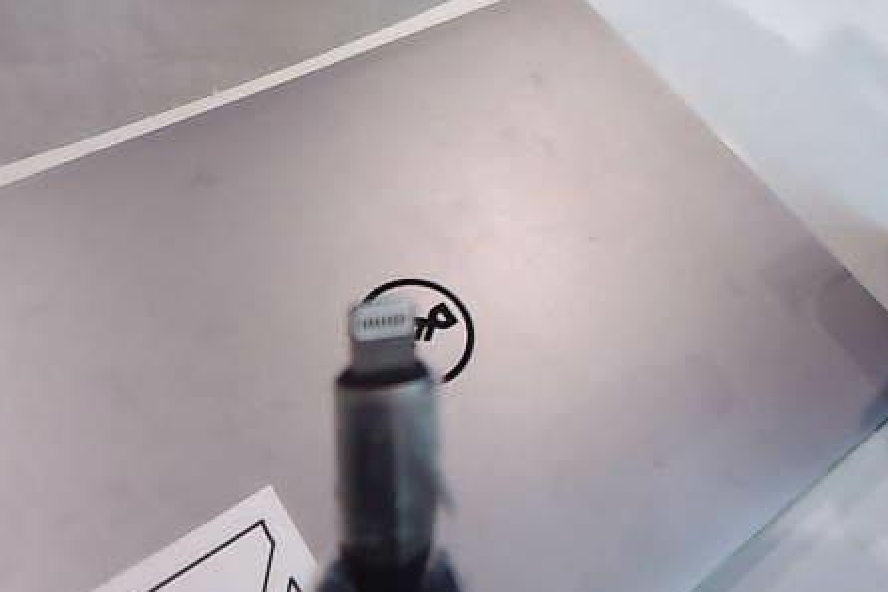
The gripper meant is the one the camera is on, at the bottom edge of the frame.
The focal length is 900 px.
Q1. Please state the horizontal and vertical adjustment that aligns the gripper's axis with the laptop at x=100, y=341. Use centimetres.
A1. You'd move 10.7 centimetres to the left and 8.5 centimetres down.

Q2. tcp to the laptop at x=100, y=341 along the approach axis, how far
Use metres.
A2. Approx. 0.157 metres.

